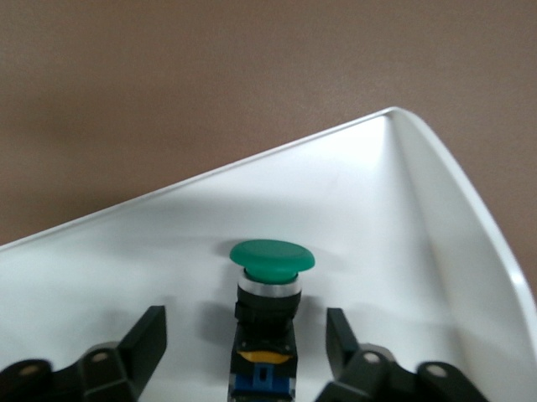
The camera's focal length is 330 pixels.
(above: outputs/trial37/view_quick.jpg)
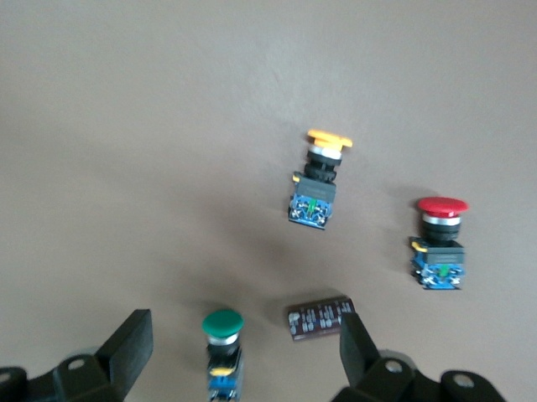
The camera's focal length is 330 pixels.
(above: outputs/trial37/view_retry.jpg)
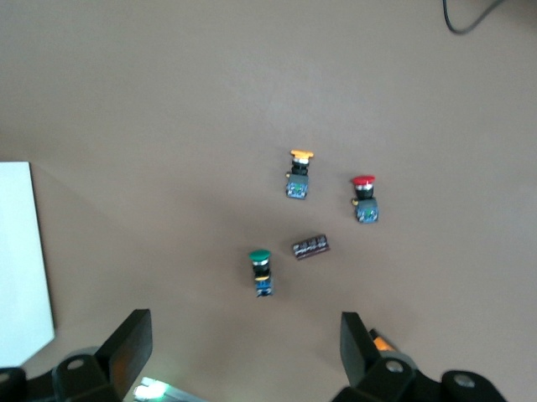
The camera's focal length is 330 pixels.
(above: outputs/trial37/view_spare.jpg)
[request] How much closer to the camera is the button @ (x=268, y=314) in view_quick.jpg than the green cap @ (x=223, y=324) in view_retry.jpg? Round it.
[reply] 15 cm
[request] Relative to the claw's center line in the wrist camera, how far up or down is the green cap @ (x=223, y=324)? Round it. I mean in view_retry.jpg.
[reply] down: 7 cm
